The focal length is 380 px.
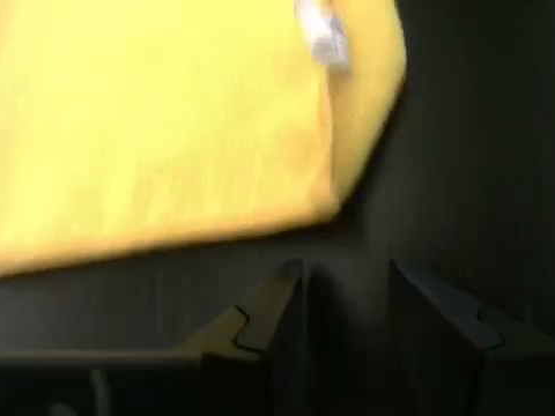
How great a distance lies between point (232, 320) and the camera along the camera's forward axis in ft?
0.225

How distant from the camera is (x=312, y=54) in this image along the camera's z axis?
0.124 metres

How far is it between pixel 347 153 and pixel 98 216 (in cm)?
9.3

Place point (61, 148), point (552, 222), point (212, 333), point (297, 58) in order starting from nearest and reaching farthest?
1. point (212, 333)
2. point (552, 222)
3. point (297, 58)
4. point (61, 148)

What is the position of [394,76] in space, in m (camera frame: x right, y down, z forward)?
(0.039, -0.043, 0.120)

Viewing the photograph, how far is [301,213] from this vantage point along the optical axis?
0.117m

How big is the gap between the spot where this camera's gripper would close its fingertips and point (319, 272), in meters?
0.010

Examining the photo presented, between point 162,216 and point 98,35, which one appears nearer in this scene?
point 162,216

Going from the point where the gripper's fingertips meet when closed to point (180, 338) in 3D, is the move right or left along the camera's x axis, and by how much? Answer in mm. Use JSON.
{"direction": "left", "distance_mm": 52}

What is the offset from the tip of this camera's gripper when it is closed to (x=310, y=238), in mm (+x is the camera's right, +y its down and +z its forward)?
(-10, -11, 10)

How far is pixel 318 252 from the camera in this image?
11.6cm

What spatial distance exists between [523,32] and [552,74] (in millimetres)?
17

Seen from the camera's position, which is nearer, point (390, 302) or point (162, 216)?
point (390, 302)

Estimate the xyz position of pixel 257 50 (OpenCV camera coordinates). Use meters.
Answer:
(-0.007, -0.057, 0.136)

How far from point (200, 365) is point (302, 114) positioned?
101 mm

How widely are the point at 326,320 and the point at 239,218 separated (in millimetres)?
43

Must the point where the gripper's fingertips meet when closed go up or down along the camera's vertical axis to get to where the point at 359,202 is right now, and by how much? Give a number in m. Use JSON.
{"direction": "up", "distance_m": 0.022}

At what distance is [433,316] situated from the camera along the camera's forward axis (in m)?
0.073

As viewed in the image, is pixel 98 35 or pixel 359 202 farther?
pixel 98 35

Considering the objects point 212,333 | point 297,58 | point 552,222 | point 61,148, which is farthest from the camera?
point 61,148

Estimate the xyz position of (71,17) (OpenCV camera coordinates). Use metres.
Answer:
(-0.090, -0.083, 0.173)

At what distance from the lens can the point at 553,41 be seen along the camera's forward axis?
10.8cm

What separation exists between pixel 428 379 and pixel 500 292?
37 mm

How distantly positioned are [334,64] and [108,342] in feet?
0.400

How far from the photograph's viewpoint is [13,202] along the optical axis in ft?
0.514

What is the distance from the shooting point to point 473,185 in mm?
106

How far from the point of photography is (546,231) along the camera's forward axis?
96mm
